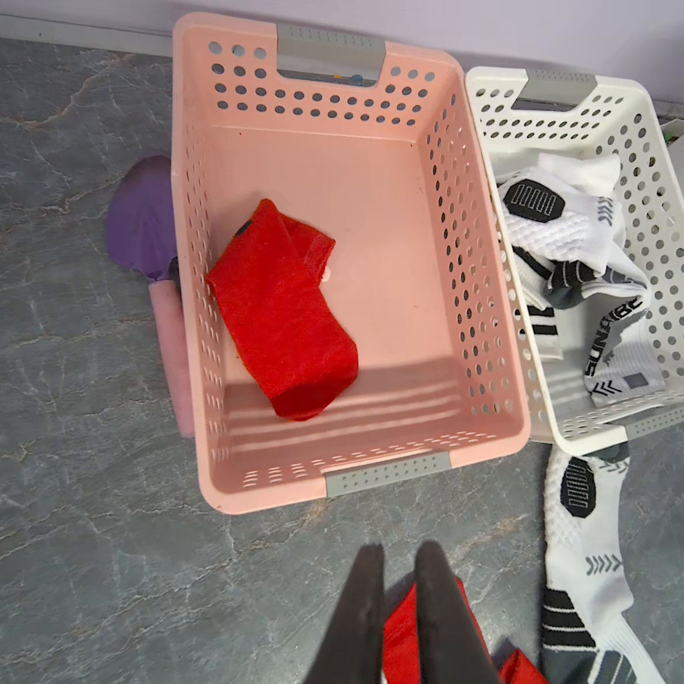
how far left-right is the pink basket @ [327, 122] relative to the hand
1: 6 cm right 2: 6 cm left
2
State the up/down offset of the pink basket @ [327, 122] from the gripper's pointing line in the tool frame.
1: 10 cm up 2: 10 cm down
1
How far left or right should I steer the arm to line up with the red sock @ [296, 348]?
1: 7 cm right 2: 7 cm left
2
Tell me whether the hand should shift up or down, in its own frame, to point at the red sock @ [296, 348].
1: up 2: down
2
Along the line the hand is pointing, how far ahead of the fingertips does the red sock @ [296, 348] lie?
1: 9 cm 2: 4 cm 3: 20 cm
3
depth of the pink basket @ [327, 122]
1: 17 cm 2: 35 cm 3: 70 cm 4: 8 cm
2
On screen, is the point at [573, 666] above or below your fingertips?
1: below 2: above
1
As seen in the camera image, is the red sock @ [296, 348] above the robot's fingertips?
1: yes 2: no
1
